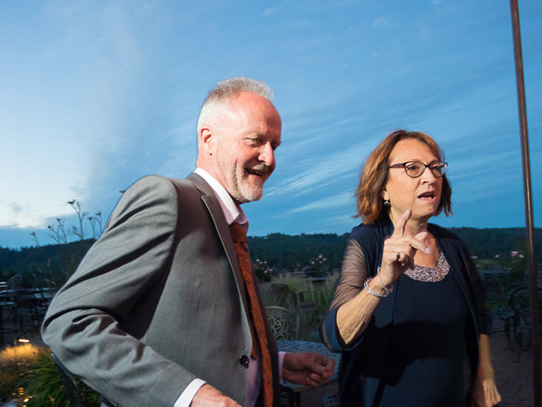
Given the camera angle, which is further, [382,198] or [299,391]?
[299,391]

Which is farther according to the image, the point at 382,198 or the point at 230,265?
the point at 382,198

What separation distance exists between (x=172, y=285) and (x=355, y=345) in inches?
31.0

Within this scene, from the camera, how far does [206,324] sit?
3.58 feet

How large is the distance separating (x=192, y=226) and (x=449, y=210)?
1.53 meters

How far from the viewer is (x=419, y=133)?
78.7 inches

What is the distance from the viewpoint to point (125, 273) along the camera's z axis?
102 centimetres

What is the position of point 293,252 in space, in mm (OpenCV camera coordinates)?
(873, 1988, 17629)

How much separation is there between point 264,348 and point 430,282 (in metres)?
0.89

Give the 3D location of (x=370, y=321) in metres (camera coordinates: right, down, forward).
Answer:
(0.40, 0.48, 1.75)

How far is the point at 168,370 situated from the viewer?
3.03 ft

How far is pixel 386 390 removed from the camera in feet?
5.63

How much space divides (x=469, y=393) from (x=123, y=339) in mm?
1616

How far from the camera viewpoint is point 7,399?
448 cm

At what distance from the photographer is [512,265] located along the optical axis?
487 inches

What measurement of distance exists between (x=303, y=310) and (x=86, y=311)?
7101 mm

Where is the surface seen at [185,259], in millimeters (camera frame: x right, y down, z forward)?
(-215, 144, 1110)

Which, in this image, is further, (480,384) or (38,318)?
(38,318)

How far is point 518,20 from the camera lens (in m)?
3.66

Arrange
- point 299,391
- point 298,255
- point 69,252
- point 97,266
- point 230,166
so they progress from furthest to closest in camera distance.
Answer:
point 298,255
point 69,252
point 299,391
point 230,166
point 97,266

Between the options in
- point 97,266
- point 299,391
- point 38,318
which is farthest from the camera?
point 38,318

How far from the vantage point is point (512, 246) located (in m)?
14.1

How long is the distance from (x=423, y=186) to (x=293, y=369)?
2.93 feet
